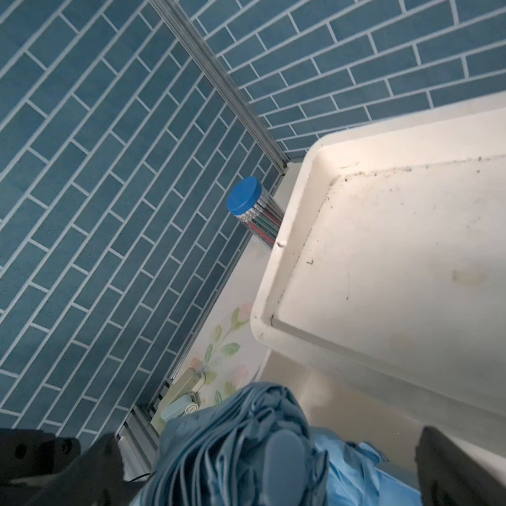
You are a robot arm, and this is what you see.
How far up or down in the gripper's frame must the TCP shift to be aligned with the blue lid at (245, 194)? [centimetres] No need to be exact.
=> 4 centimetres down
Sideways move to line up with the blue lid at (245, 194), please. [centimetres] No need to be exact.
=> 3 centimetres to the left
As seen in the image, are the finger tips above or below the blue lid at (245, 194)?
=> below
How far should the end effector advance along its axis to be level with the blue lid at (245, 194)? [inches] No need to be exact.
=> 17 inches
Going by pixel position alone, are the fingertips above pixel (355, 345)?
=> no
